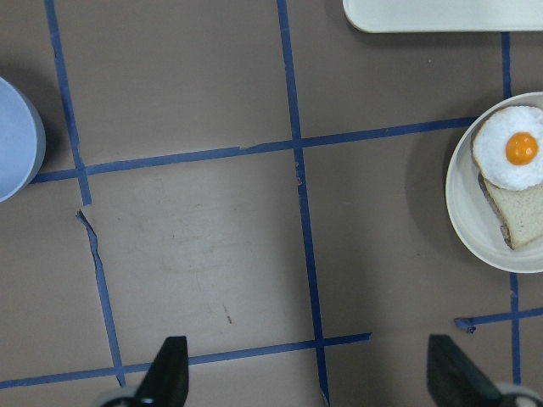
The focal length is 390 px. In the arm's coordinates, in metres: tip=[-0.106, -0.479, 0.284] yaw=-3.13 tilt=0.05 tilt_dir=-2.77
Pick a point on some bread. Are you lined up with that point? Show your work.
Bread: at (519, 208)
Spot straight below the gripper: (275, 230)
Offset right in the image ~ 0.272 m
Offset up in the image ~ 0.022 m
Image right, in the arm's axes = (cos(yaw), sin(yaw)) = (cos(-3.13), sin(-3.13)) = (-1.000, -0.012)
Image up, in the arm's axes = (-sin(yaw), cos(yaw)) = (0.012, -1.000)
Move = offset right * image right + offset up * image up = 0.272 * (-1.000, -0.012) + 0.022 * (0.012, -1.000) = (-0.272, -0.025) m
Goal = tip + move = (-0.106, -0.479) + (-0.272, -0.025) = (-0.378, -0.504) m
Length of the move = sqrt((-0.272)**2 + (-0.025)**2) = 0.273 m
Lined up (within 0.02 m)? 0.273 >= 0.02, so no
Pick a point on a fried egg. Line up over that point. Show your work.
Fried egg: at (507, 143)
Spot straight below the gripper: (275, 230)
Offset right in the image ~ 0.247 m
Offset up in the image ~ 0.093 m
Image right, in the arm's axes = (cos(yaw), sin(yaw)) = (cos(-3.13), sin(-3.13)) = (-1.000, -0.012)
Image up, in the arm's axes = (-sin(yaw), cos(yaw)) = (0.012, -1.000)
Move = offset right * image right + offset up * image up = 0.247 * (-1.000, -0.012) + 0.093 * (0.012, -1.000) = (-0.246, -0.096) m
Goal = tip + move = (-0.106, -0.479) + (-0.246, -0.096) = (-0.352, -0.575) m
Length of the move = sqrt((-0.246)**2 + (-0.096)**2) = 0.264 m
Lined up already (within 0.02 m)? 0.264 >= 0.02, so no
